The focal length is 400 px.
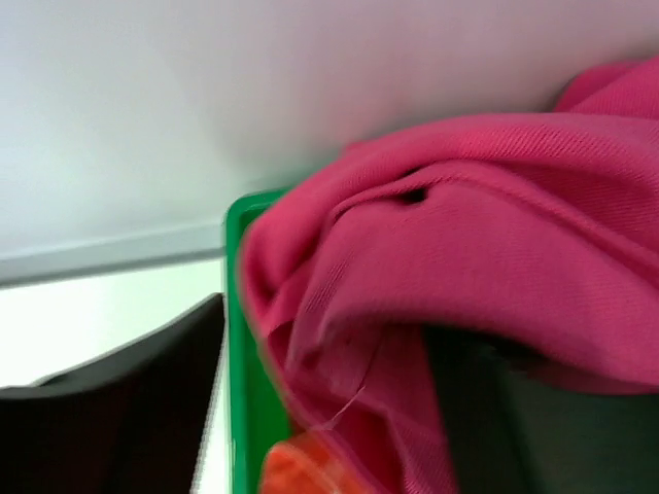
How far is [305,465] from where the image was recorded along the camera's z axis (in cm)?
21.7

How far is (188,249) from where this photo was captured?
34.0 centimetres

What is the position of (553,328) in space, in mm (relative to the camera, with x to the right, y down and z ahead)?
(60, 22, 107)

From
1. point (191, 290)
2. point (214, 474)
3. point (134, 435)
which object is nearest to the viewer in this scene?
point (134, 435)

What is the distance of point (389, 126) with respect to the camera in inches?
8.59

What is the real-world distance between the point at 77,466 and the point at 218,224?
0.912 feet

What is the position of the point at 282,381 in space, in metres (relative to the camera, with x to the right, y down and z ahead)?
(-0.021, 0.061, 0.185)

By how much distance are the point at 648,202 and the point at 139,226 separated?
33.4 centimetres

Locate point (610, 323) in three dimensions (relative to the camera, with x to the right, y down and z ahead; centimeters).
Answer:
(7.5, 2.0, 10.5)

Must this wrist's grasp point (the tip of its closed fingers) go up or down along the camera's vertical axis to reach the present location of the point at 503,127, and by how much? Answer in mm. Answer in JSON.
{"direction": "up", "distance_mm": 61}

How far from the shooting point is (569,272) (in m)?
0.115

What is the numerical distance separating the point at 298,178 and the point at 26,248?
0.280 metres

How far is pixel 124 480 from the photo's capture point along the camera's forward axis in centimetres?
7.5

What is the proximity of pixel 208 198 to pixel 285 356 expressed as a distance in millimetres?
154

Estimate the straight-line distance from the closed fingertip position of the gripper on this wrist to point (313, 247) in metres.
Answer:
0.037

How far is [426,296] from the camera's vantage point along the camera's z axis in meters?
0.114

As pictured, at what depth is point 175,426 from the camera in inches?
3.87

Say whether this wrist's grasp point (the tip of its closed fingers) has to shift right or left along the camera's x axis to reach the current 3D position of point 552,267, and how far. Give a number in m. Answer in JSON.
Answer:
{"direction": "right", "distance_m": 0.066}

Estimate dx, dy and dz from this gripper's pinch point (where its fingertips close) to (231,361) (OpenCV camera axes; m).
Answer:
(-0.056, 0.048, 0.093)

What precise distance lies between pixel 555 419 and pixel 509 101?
0.610 ft

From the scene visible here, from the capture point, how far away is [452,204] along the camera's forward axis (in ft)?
0.417

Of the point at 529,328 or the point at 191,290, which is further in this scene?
the point at 191,290

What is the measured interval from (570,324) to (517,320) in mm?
14

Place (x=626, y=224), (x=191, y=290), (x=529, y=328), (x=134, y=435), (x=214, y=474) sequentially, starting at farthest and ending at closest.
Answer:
(x=191, y=290)
(x=214, y=474)
(x=626, y=224)
(x=529, y=328)
(x=134, y=435)

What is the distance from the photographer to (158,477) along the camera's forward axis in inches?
3.50

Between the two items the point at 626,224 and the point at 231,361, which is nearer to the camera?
the point at 626,224

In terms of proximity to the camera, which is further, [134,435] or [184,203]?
[184,203]
